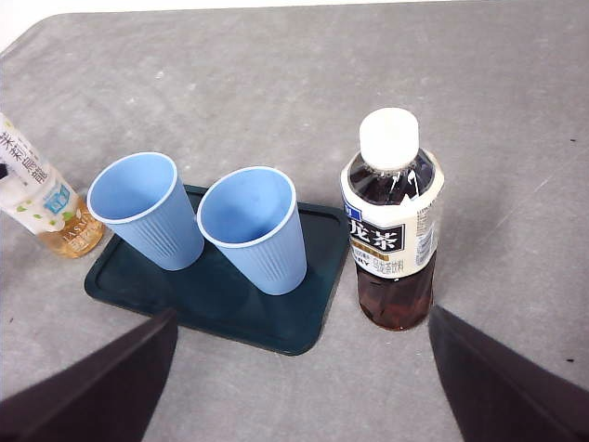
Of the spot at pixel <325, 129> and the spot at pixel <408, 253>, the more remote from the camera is the spot at pixel <325, 129>.
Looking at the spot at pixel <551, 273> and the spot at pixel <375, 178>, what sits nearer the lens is the spot at pixel <375, 178>.
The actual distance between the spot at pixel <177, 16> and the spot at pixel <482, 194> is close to 655 millimetres.
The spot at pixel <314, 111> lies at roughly 557 millimetres from the camera.
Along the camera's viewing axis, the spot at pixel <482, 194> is 426 millimetres out.
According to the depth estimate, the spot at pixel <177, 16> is 792 millimetres from the camera.
